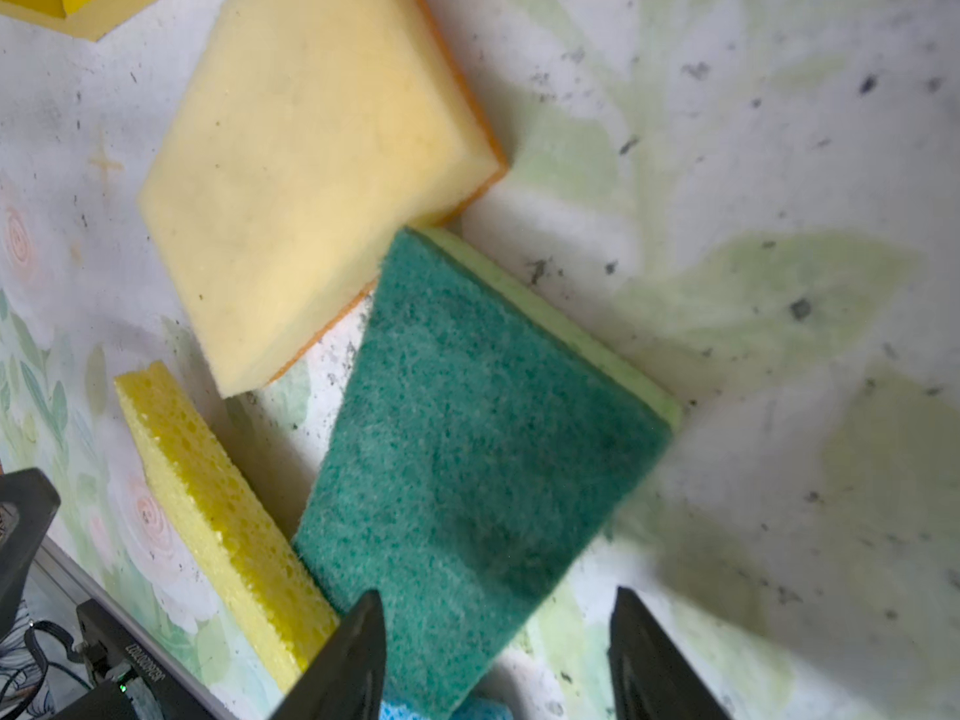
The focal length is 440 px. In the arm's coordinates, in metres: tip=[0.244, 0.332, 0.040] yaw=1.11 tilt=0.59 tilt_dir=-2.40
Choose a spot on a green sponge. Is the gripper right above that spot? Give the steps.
Green sponge: at (502, 429)
Where the gripper would land: (516, 581)
Offset right in the picture ≈ -0.004 m
Offset up in the picture ≈ 0.035 m
Picture right, in the arm's axes = (cos(yaw), sin(yaw)) = (cos(1.11), sin(1.11)) = (0.445, 0.896)
Picture up, in the arm's axes = (-sin(yaw), cos(yaw)) = (-0.896, 0.445)
Move = offset right × picture right + offset up × picture up = -0.004 × (0.445, 0.896) + 0.035 × (-0.896, 0.445) = (-0.033, 0.012) m
New position = tip + move = (0.244, 0.332) + (-0.033, 0.012) = (0.211, 0.344) m
Distance to move = √((-0.033)² + 0.012²) = 0.035 m
Lined up (within 0.02 m)? 0.035 ≥ 0.02, so no
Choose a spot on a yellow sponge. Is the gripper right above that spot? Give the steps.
Yellow sponge: at (257, 574)
Where the gripper would land: (516, 581)
Offset right in the picture ≈ -0.083 m
Offset up in the picture ≈ -0.022 m
Picture right, in the arm's axes = (cos(yaw), sin(yaw)) = (cos(1.11), sin(1.11)) = (0.445, 0.896)
Picture up, in the arm's axes = (-sin(yaw), cos(yaw)) = (-0.896, 0.445)
Move = offset right × picture right + offset up × picture up = -0.083 × (0.445, 0.896) + (-0.022) × (-0.896, 0.445) = (-0.017, -0.084) m
New position = tip + move = (0.244, 0.332) + (-0.017, -0.084) = (0.227, 0.248) m
Distance to move = √((-0.017)² + (-0.084)²) = 0.086 m
Lined up (within 0.02 m)? 0.086 ≥ 0.02, so no
